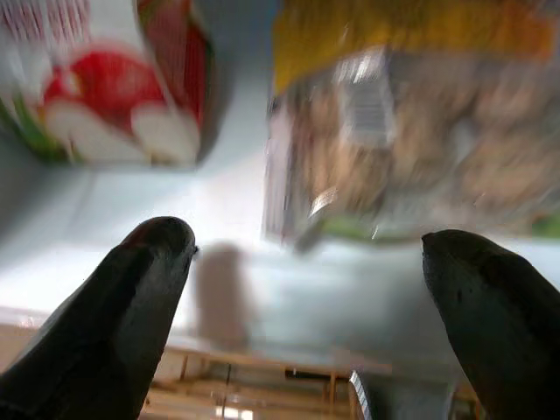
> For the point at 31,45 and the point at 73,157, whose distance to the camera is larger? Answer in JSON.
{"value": "point at 73,157"}
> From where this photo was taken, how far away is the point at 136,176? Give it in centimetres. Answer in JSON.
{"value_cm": 13.9}
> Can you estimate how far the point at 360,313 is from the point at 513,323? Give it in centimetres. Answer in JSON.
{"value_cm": 5.4}
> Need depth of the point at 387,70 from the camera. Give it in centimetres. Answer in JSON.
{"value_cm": 11.5}
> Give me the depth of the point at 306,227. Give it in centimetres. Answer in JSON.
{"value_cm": 11.5}
